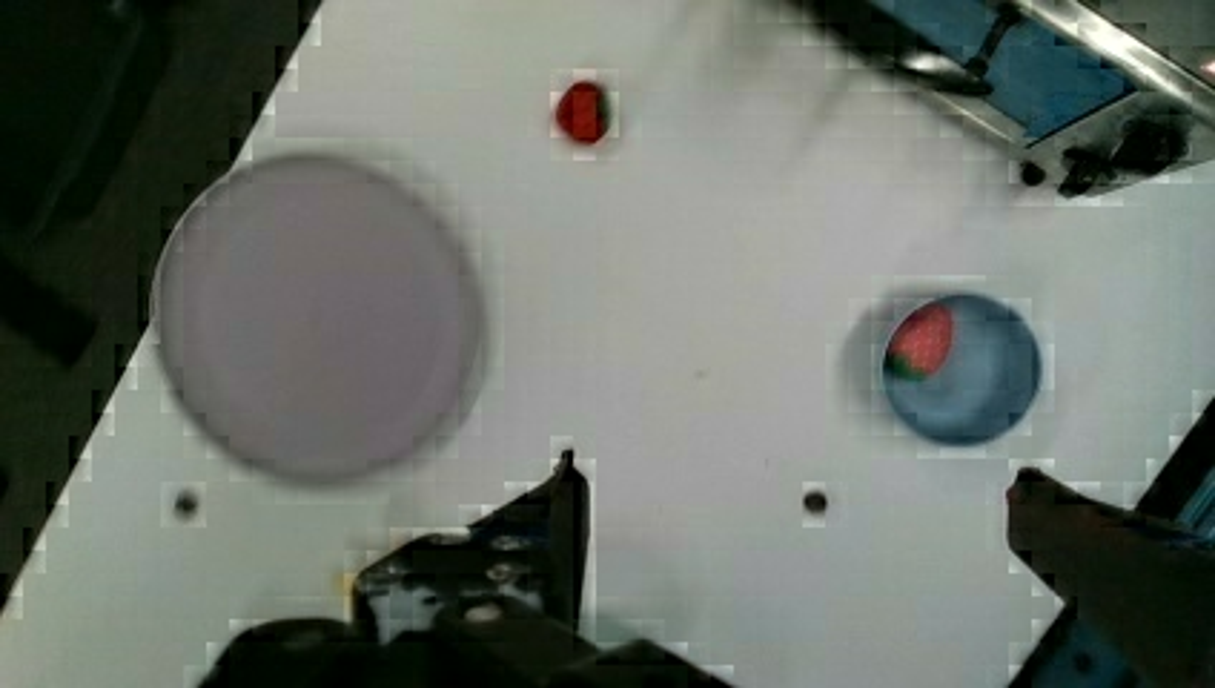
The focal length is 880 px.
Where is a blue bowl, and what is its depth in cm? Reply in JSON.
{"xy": [961, 371], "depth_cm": 58.8}
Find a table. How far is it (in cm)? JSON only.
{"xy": [674, 245], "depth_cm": 58.9}
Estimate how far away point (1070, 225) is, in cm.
60.2
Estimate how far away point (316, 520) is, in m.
0.585
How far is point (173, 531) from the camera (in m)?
0.581
